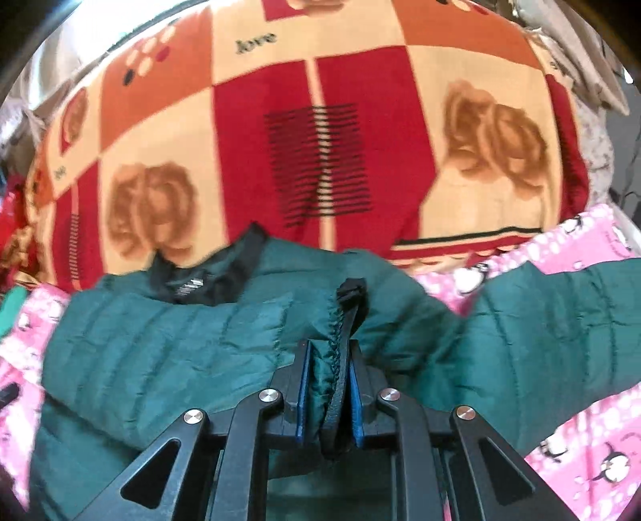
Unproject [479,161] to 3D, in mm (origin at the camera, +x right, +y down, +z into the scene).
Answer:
(203, -158, 244)

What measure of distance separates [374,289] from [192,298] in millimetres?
187

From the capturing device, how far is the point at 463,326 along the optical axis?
0.175 meters

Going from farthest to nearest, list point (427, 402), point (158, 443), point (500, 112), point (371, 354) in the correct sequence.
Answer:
1. point (500, 112)
2. point (371, 354)
3. point (427, 402)
4. point (158, 443)

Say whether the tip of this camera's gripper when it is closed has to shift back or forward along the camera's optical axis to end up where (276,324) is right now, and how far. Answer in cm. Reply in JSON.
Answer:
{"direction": "forward", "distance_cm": 3.5}

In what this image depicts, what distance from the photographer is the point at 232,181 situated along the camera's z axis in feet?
0.850

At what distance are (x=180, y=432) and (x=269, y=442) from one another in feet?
0.091

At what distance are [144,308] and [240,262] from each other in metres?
0.116

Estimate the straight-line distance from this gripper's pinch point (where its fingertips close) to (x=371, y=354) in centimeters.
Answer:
6.4

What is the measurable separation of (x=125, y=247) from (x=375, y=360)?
37.4 centimetres

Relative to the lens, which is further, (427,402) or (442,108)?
(442,108)

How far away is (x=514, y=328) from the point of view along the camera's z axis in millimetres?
133

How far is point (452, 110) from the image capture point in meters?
0.223

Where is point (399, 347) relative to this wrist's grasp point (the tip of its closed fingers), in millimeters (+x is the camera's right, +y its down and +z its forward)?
(59, 13, 55)

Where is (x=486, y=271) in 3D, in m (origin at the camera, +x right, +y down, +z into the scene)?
(0.183, -0.014, 0.233)

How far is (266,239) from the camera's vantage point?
255mm

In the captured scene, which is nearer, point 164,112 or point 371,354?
point 371,354

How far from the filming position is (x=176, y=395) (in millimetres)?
128

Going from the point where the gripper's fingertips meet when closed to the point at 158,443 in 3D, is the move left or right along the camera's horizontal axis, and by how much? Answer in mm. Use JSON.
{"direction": "left", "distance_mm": 49}

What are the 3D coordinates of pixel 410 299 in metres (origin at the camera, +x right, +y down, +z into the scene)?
(0.079, 0.014, 0.213)

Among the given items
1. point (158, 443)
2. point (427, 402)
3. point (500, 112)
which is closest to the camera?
point (158, 443)

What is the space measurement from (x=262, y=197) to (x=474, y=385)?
0.267 meters

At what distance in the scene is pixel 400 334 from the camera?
0.193 meters

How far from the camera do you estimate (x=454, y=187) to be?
0.250m

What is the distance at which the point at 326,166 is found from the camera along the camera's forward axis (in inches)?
9.97

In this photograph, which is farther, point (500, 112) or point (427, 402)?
point (500, 112)

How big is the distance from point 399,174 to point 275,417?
10.39 inches
